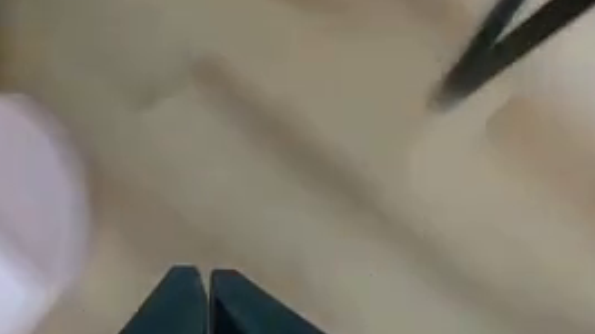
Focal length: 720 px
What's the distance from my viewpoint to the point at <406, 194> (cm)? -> 36.9 centimetres
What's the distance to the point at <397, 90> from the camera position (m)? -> 0.377 metres
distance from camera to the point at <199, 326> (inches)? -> 3.3 inches
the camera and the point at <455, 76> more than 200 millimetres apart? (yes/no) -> Yes
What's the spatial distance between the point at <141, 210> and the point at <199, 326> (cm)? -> 27.1 centimetres
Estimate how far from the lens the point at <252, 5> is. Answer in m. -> 0.373 metres
